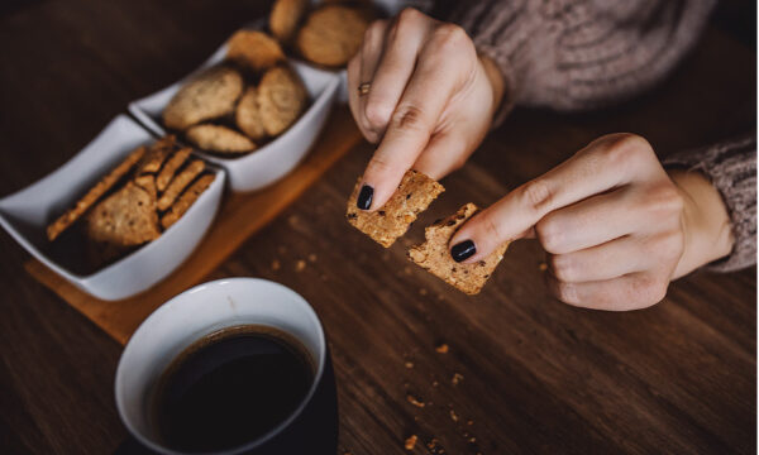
Would you say the broken cracker piece at (395, 209) is behind the wooden serving board, depth-wise, from the camera's view? (yes/no) -> no
Could you estimate how far the white rectangular dish at (271, 152) is from the camera? -> The white rectangular dish at (271, 152) lies at roughly 34.3 centimetres from the camera.
Does the spot at pixel (467, 242) or the seeded cracker at (94, 195) sit farther from the camera? -> Comparing how far the spot at pixel (467, 242) and the seeded cracker at (94, 195) are from the camera, the farther is the seeded cracker at (94, 195).
Which of these is closer to the viewer: the spot at pixel (423, 321) or the spot at pixel (495, 228)? -> Between the spot at pixel (423, 321) and the spot at pixel (495, 228), the one more in the foreground is the spot at pixel (495, 228).
Is the camera more than 60 centimetres away from the spot at pixel (604, 283)? (yes/no) -> no
Could you work out the distance between the white rectangular dish at (271, 152) and the seeded cracker at (94, 195)? -> The direct distance between the white rectangular dish at (271, 152) and the seeded cracker at (94, 195) works out to 10.4 centimetres.
How much is the distance from the broken cracker piece at (395, 209) to the wooden serving board at (214, 240)? -> The broken cracker piece at (395, 209) and the wooden serving board at (214, 240) are 13.3 centimetres apart.
